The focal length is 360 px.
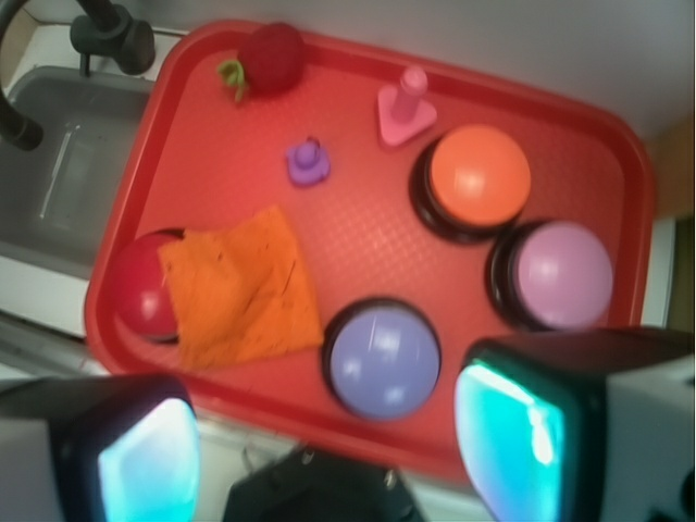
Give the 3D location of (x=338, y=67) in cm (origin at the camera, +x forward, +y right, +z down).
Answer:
(28.9, 0.7, -16.3)

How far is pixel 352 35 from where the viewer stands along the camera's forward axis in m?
0.27

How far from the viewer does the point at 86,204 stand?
29.8 centimetres

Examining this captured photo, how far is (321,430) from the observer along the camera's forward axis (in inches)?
9.90

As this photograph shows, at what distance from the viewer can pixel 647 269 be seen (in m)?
0.26

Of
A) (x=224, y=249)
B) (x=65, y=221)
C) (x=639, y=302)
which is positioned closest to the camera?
(x=224, y=249)

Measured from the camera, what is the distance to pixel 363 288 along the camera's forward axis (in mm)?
270

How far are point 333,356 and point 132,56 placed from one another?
0.949 feet

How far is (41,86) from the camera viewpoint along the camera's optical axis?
0.30m

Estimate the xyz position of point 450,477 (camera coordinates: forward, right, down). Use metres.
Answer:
(0.245, 0.085, 0.149)

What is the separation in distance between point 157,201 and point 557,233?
0.29m

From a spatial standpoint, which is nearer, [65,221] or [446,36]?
[446,36]

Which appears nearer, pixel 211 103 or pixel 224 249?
pixel 224 249

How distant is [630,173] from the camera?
272mm

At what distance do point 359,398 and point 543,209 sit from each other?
20.2cm

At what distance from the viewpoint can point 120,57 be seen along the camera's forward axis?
0.28 meters

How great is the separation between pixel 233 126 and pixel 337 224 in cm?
11.7

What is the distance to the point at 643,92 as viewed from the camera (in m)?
0.24

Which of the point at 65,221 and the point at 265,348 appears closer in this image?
the point at 265,348

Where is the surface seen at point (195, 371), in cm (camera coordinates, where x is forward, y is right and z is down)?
(26.5, -10.1, 7.9)

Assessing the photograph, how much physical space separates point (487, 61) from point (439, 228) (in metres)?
0.13

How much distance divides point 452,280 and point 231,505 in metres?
0.23

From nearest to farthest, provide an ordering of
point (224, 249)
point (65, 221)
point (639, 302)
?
point (224, 249), point (639, 302), point (65, 221)
